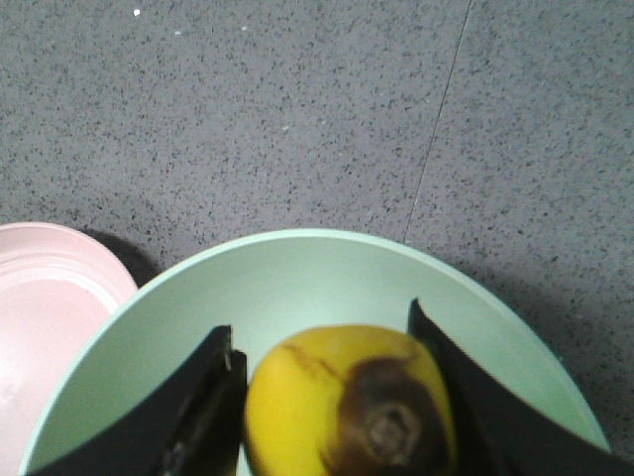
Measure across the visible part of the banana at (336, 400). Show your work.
True size: about 3.5 cm
Opposite edges: (247, 400), (449, 400)
Apparent size = 449 - 247 = 202 px
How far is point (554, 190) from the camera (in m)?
0.278
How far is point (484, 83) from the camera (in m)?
0.311
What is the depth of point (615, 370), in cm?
23.9
